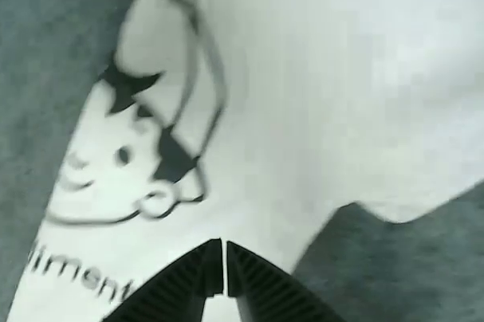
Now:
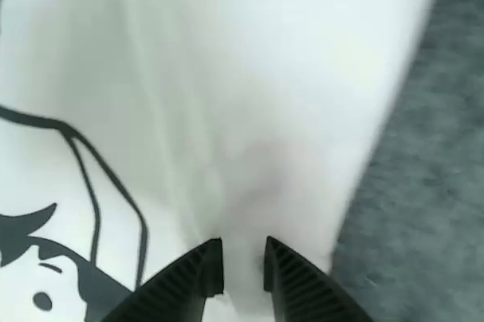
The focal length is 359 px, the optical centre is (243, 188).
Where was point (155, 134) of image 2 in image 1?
[252, 31]
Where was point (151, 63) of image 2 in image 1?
out of view
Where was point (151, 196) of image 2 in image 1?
[236, 80]
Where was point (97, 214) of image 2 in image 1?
[191, 87]
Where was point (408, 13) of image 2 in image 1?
out of view
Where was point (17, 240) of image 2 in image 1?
[122, 97]
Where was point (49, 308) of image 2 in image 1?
[131, 160]
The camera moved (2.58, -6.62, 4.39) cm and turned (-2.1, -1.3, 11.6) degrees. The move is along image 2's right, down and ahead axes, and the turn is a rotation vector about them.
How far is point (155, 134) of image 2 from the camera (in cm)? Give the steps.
In image 1: (252, 31)
Lens distortion: small
Without the rotation = (252, 31) rotated by (2.1, 1.3, -11.6) degrees = (227, 16)
Parallax in y = 16 - 134 = -118 px
Pixels from centre = 16 - 188 = -172 px
Depth = (focal length * move down - pixels from centre * move ahead) / parallax = (359 * (-6.62) - (-172) * 4.39) / (-118) = (-2376.58 - (-755.08)) / (-118) = -1621.5 / (-118) = 13.7 cm
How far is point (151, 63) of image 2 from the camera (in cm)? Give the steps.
In image 1: out of view, so can't triangulate
Depth ~ 13.2 cm
